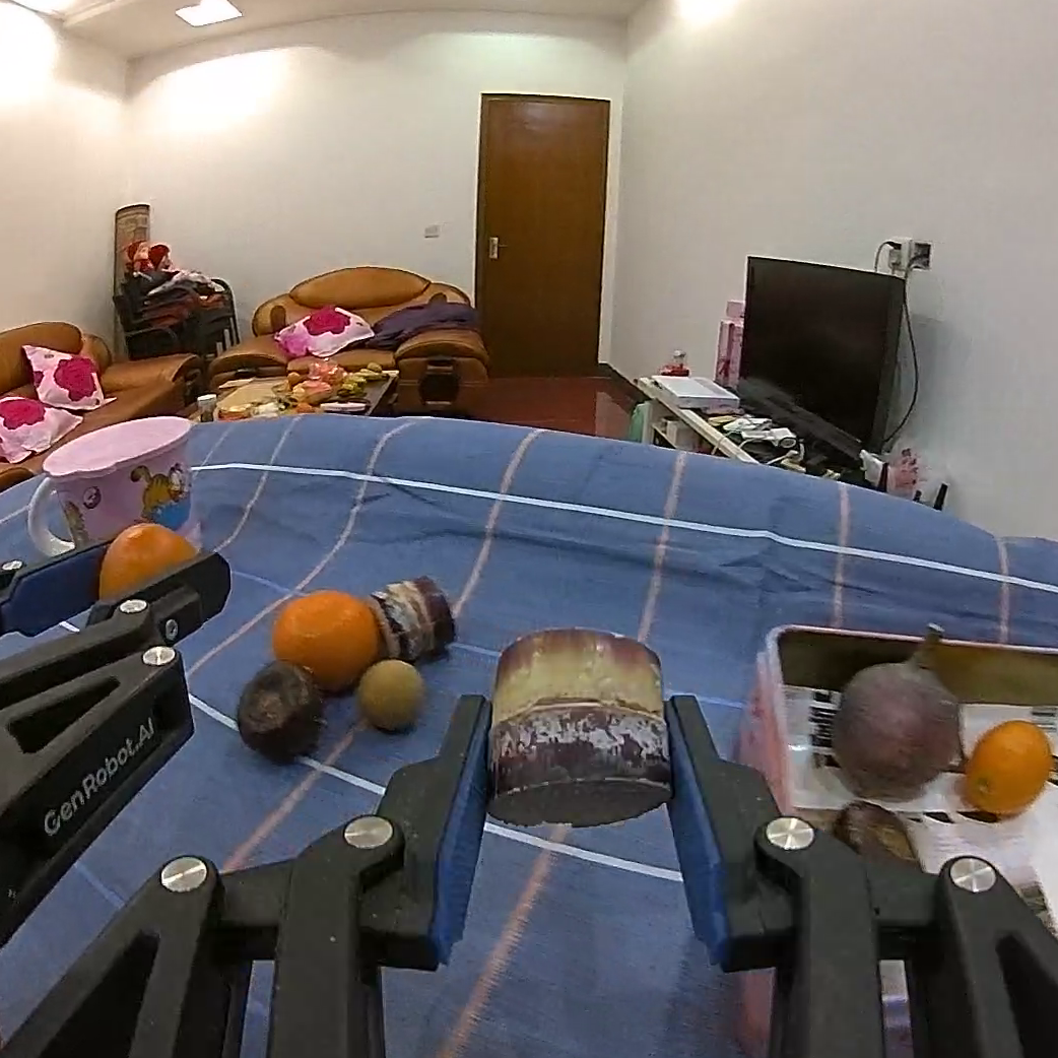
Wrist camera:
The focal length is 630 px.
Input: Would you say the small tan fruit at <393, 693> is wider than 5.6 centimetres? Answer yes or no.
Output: no
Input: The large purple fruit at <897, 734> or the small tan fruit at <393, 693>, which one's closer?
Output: the large purple fruit
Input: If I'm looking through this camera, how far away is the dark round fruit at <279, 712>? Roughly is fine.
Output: 20 centimetres
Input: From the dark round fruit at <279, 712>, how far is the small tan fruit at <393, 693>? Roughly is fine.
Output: 4 centimetres
